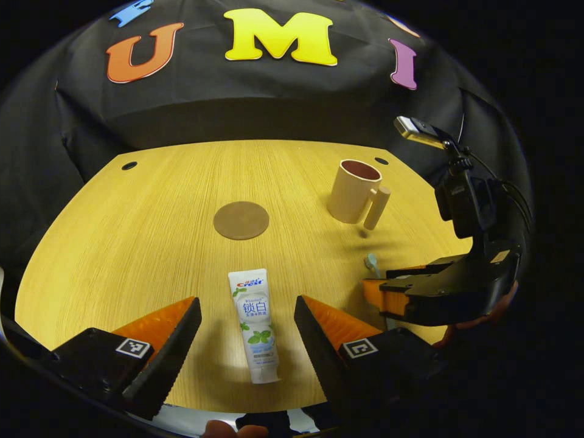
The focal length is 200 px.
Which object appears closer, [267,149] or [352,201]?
[352,201]

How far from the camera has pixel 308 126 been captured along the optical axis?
1.965 ft

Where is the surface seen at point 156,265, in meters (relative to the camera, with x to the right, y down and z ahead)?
(-0.176, 0.070, 0.204)

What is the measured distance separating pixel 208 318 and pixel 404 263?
0.29 metres

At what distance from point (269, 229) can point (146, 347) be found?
0.24m

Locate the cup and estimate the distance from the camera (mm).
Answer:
(354, 190), 274 mm

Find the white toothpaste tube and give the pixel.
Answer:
[253,325]

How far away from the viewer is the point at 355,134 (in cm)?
64.5

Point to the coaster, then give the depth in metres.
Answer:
[240,219], 0.290 metres

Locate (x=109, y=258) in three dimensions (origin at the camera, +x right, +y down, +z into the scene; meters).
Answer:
(-0.263, 0.065, 0.187)

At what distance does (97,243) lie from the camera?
0.20m

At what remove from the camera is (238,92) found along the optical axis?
1.515 ft

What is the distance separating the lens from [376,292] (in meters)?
0.18

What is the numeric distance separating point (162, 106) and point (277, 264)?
2.058 feet

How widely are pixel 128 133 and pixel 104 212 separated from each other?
0.41 m

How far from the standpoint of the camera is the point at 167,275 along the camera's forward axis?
0.20 m

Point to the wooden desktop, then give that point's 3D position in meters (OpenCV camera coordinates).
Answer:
(138,243), at (-0.225, 0.041, 0.221)

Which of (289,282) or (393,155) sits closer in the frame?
(289,282)

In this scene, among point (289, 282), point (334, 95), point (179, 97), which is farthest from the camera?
point (334, 95)

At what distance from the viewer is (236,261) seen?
235mm

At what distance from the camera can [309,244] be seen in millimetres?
275
